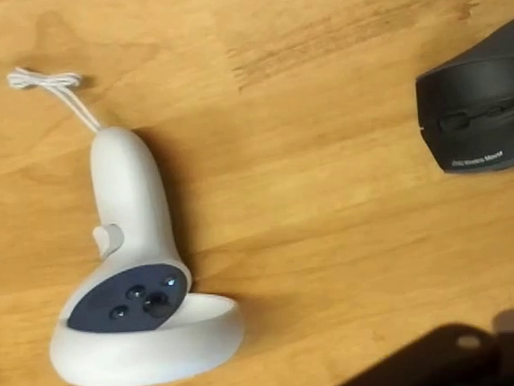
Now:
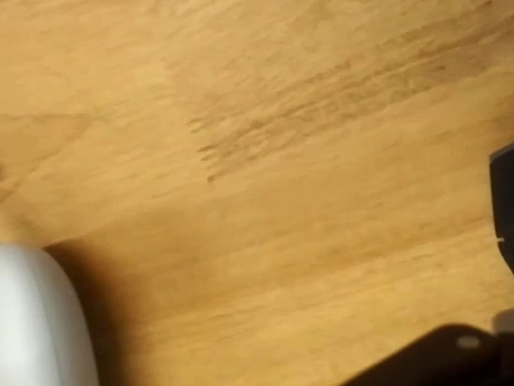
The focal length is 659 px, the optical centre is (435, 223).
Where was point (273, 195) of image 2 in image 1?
[281, 99]
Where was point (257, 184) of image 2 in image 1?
[271, 92]
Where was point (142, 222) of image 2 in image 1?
[194, 115]
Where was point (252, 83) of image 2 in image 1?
[268, 27]
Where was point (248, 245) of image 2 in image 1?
[265, 131]
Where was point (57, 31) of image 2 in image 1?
out of view
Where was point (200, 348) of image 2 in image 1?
[233, 197]
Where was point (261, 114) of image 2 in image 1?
[274, 48]
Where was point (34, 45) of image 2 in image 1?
out of view
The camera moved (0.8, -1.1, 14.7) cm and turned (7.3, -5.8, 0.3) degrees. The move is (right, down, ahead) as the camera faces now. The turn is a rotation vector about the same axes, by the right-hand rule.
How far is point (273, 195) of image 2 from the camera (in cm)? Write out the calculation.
Match in image 1: (281, 99)
Lens distortion: small
Without the rotation = (281, 99) rotated by (-7.3, 5.8, -0.3) degrees = (351, 186)
Disparity in x = 351 - 273 = 78 px
Pixels from centre = 351 - 435 = -84 px
Depth = (focal length * move right - pixels from centre * move ahead) / disparity = (659 * 0.8 - (-84) * 14.7) / 78 = (527.2 - (-1234.8)) / 78 = 1762 / 78 = 22.6 cm
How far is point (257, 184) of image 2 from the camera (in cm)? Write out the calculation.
Match in image 1: (271, 92)
Lens distortion: small
Without the rotation = (271, 92) rotated by (-7.3, 5.8, -0.3) degrees = (342, 180)
Disparity in x = 342 - 257 = 85 px
Pixels from centre = 342 - 435 = -93 px
Depth = (focal length * move right - pixels from centre * move ahead) / disparity = (659 * 0.8 - (-93) * 14.7) / 85 = (527.2 - (-1367.1)) / 85 = 1894.3 / 85 = 22.3 cm
